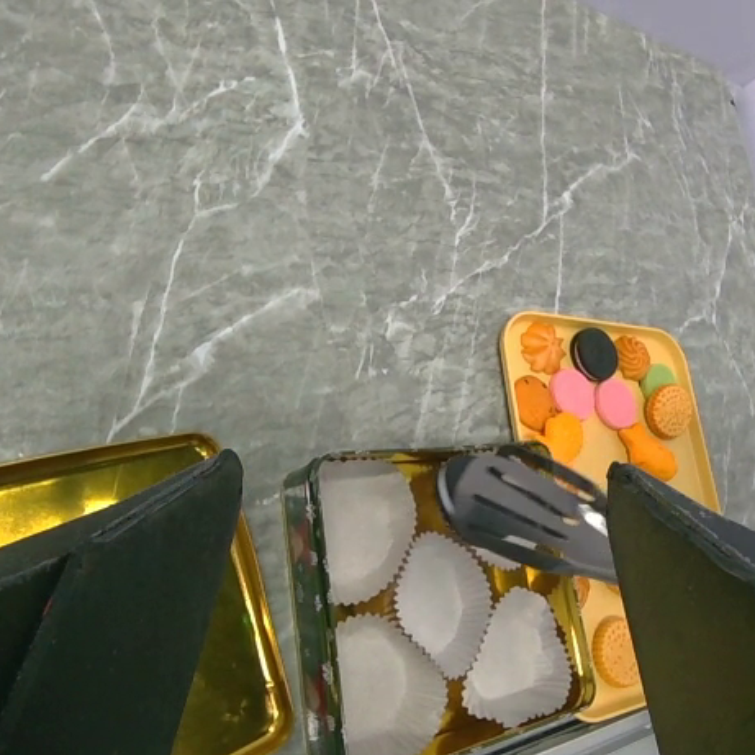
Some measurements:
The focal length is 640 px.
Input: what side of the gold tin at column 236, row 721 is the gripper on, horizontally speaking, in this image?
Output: right
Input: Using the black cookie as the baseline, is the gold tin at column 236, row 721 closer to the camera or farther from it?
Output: closer
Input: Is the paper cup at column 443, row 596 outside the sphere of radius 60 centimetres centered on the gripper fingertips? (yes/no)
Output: no
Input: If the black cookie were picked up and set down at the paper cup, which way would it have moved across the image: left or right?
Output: left
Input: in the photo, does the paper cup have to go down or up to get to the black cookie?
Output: up
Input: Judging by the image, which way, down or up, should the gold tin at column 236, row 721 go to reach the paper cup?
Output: up
